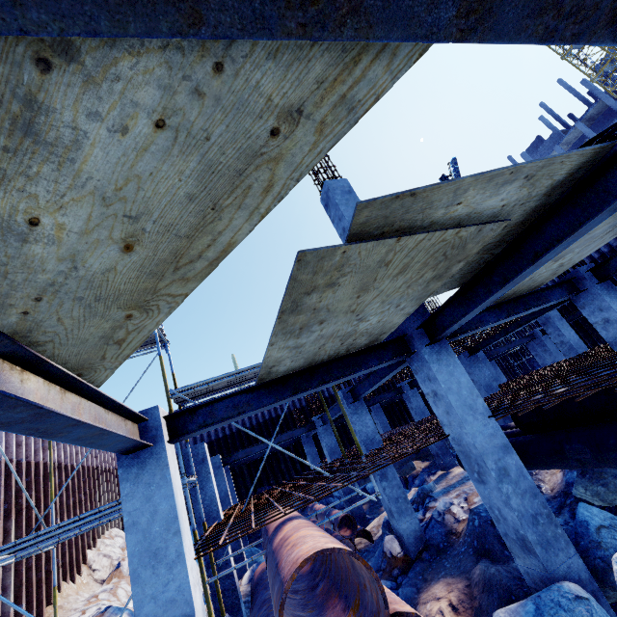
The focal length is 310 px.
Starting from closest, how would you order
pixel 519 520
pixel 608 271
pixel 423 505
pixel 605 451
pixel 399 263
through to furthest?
1. pixel 399 263
2. pixel 519 520
3. pixel 605 451
4. pixel 608 271
5. pixel 423 505

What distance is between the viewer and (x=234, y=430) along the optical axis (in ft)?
73.9

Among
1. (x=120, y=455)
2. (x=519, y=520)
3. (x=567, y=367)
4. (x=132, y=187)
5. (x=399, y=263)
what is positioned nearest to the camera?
(x=132, y=187)

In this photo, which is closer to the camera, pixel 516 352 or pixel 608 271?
pixel 608 271

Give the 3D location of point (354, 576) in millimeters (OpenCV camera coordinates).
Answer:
(686, 4007, 4621)

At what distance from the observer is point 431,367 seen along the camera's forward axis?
5488mm

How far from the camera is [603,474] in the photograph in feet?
19.2

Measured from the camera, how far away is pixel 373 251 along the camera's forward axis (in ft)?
8.66

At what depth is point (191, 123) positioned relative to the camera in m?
1.21

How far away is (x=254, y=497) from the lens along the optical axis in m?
11.5

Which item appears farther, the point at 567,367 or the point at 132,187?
the point at 567,367

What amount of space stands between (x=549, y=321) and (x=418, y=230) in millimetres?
14110

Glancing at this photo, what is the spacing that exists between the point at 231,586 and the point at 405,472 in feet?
38.6

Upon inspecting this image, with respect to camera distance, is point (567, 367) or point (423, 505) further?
point (423, 505)

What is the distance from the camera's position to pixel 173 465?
4.38 meters

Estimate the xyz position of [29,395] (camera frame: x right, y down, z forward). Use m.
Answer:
(-1.94, 0.61, 2.15)

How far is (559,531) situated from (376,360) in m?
3.56

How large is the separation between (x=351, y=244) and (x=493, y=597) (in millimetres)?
7198

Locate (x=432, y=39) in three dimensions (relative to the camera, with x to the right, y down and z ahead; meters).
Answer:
(0.36, -0.78, 0.89)

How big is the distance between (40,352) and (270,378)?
3.22 meters

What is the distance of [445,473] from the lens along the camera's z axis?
1394cm

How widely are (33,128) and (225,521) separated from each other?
8543 mm

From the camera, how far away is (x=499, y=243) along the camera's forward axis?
3.79 m
